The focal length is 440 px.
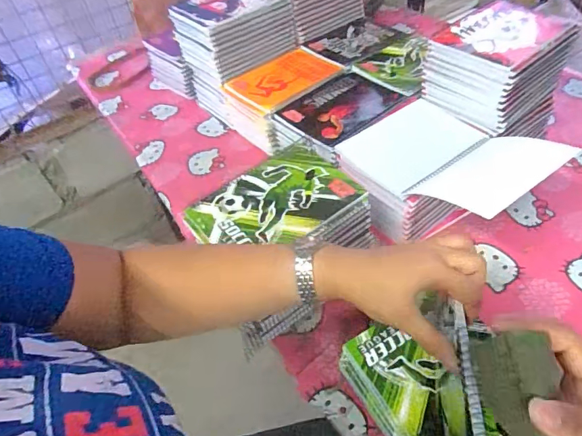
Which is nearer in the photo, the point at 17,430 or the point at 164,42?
the point at 17,430

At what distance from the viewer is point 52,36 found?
1.22m

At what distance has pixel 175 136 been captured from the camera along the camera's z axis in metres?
0.96

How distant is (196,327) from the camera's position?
41.4cm

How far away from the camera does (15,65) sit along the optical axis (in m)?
1.22

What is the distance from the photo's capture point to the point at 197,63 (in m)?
0.93

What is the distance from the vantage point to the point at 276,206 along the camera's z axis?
0.58 m

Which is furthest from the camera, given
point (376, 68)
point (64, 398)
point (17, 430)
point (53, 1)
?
point (53, 1)

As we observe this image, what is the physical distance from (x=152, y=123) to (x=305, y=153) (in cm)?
52.0

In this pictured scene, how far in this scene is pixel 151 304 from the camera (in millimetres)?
408

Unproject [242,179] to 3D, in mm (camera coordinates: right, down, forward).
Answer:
(-67, -55, 619)

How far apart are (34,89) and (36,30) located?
0.17 meters

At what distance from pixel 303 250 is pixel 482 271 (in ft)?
0.52

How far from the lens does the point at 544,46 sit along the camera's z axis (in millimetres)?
604

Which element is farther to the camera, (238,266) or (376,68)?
(376,68)

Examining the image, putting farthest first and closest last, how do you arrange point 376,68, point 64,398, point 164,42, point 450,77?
point 164,42
point 376,68
point 450,77
point 64,398

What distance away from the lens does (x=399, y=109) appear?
2.401 feet

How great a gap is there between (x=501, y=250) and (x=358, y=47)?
0.53 meters

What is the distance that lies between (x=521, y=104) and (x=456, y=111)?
0.10m

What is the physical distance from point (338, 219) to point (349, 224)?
2.1cm

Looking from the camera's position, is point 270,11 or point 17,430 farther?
point 270,11

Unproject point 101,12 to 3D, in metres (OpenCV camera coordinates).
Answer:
(-0.530, -0.580, 1.251)

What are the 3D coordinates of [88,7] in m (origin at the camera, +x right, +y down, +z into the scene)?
(-0.549, -0.580, 1.220)
